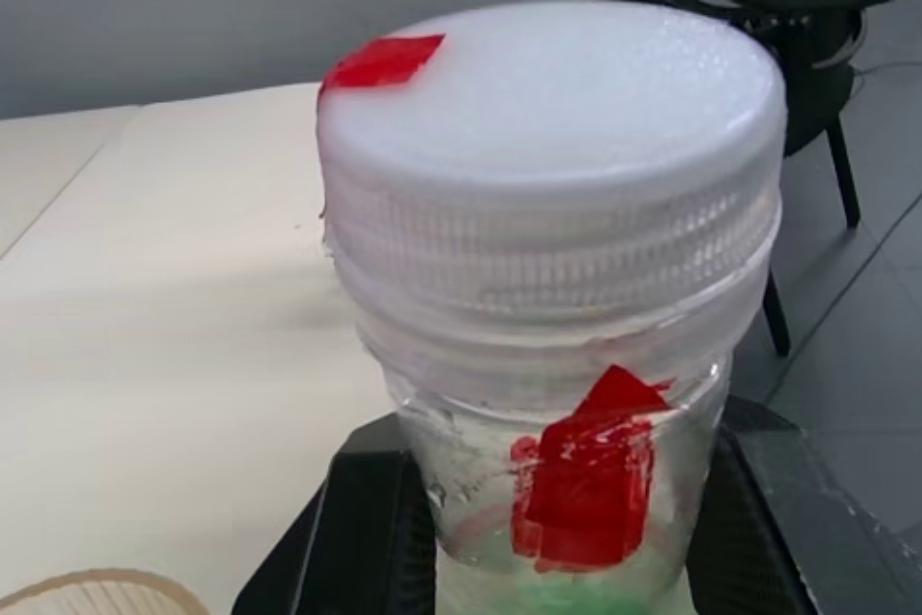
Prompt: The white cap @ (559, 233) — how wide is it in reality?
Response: About 3.6 cm, judging by the image.

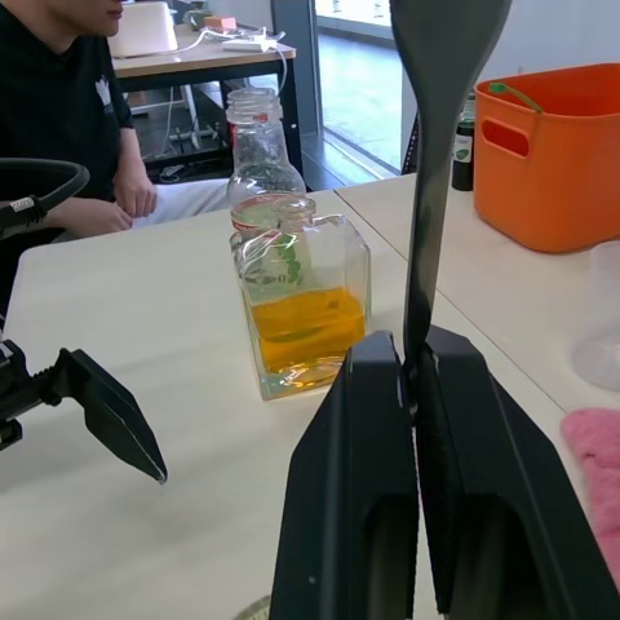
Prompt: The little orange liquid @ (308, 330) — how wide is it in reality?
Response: About 7.6 cm, judging by the image.

